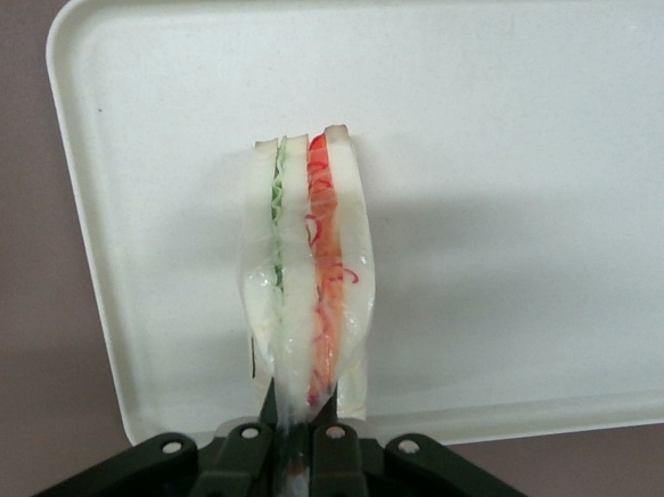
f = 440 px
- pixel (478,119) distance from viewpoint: 240 millimeters
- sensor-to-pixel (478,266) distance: 261 millimeters
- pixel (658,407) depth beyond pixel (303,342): 149 millimeters
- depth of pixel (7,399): 267 millimeters
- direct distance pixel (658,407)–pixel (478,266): 168 millimeters
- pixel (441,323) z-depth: 268 millimeters
